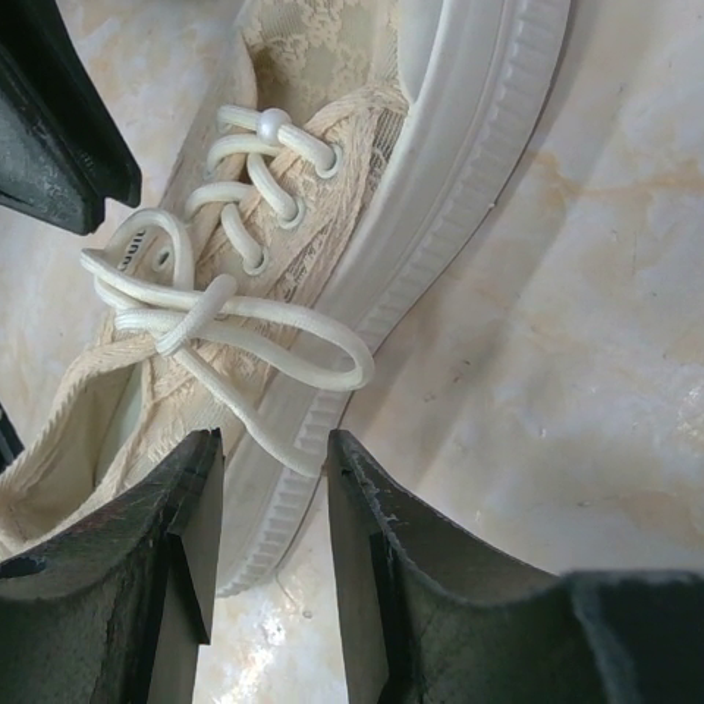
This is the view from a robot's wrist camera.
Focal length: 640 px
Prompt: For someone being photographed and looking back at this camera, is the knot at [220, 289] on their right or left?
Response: right

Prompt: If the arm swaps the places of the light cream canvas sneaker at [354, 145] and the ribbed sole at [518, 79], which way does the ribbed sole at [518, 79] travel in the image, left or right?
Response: left

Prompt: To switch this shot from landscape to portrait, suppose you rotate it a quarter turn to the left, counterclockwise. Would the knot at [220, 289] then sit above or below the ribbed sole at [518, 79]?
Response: below

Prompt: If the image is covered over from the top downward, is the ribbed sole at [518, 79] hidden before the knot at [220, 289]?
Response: yes

